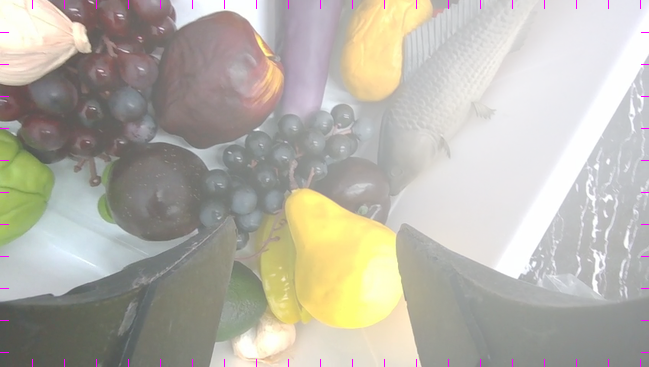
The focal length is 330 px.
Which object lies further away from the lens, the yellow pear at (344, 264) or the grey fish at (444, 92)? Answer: The grey fish
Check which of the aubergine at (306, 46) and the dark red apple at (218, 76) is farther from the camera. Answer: The aubergine
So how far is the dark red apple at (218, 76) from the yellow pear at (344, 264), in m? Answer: 0.127 meters
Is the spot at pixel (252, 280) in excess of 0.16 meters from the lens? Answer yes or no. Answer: Yes
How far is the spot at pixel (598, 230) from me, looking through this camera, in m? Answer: 0.420 meters
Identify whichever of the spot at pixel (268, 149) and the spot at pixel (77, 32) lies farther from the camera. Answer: The spot at pixel (268, 149)
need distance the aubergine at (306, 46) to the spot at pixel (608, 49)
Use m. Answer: 0.183 meters
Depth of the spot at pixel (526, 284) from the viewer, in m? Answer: 0.081 meters
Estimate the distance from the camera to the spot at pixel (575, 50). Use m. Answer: 0.210 meters
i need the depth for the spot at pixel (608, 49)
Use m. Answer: 0.191 meters
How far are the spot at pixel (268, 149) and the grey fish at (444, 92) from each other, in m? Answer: 0.130 meters
